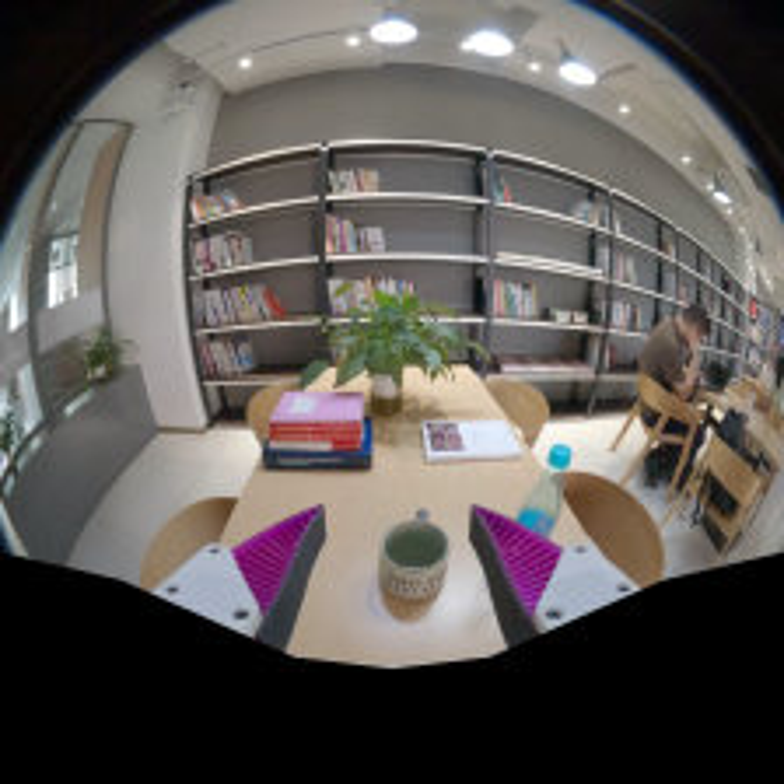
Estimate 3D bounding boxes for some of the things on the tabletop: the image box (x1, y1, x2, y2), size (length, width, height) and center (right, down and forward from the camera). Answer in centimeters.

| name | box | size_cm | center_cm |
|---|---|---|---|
| green ceramic mug | [378, 511, 448, 598] | [10.6, 9.1, 9.4] | [3.1, 24.7, 39.5] |

